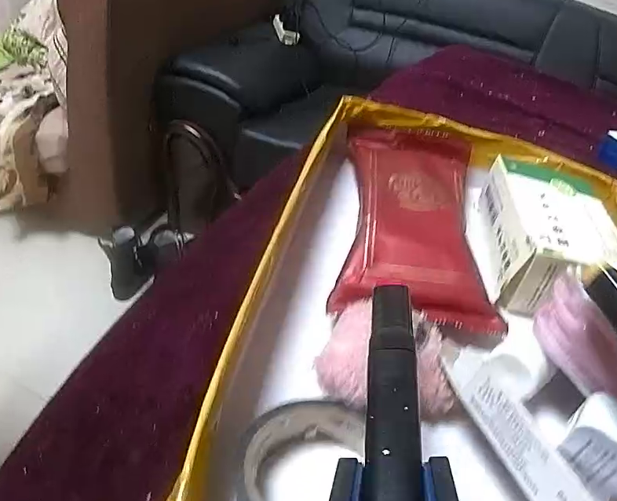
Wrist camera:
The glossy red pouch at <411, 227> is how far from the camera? 24.5 centimeters
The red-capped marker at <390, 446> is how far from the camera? 10.7 centimeters
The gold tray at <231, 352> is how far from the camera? 15.8 centimeters
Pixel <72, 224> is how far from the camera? 149.0 centimeters
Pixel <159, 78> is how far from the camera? 128.8 centimeters
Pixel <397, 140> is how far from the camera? 32.7 centimeters
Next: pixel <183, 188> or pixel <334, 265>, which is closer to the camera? pixel <334, 265>
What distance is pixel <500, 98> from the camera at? 53.2 centimeters
